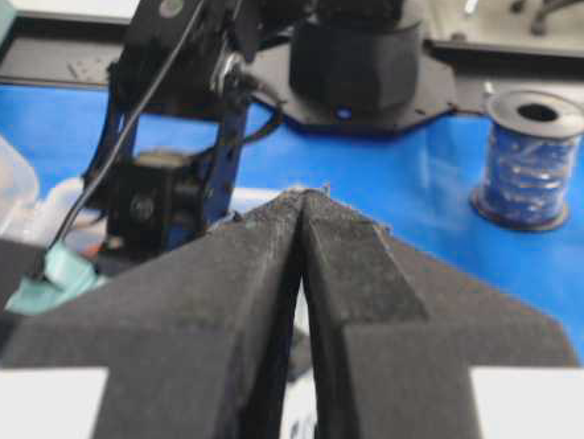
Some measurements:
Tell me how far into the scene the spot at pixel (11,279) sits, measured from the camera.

About 0.30 m.

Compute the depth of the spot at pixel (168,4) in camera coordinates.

Approximately 0.37 m.

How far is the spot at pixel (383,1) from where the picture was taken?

Somewhere near 0.65 m.

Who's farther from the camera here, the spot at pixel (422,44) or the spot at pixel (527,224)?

The spot at pixel (422,44) is deeper.

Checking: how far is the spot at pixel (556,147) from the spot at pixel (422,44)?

It comes to 0.20 m.

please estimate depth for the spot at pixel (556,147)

I'd say 0.56 m.

